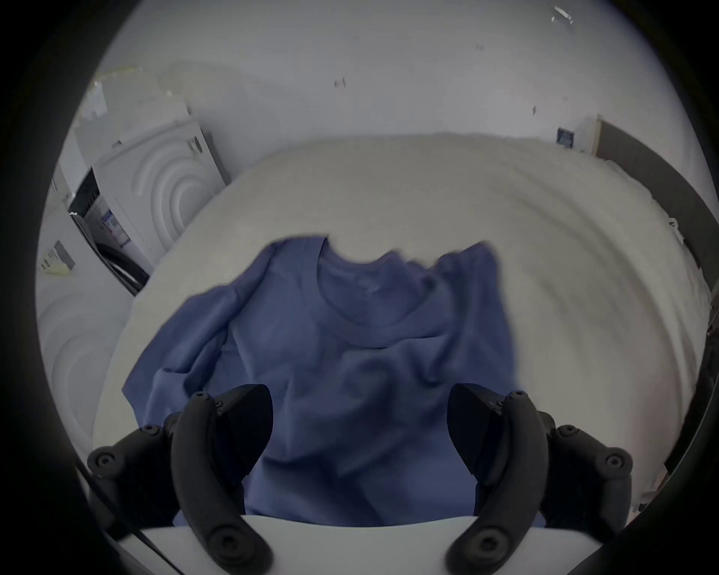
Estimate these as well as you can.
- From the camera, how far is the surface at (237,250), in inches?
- Close to 11.0 in.
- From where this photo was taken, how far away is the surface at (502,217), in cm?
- Estimated at 24.3 cm.
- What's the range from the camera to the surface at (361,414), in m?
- The depth is 0.131 m.
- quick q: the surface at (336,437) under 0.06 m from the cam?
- no
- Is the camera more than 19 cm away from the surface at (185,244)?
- yes
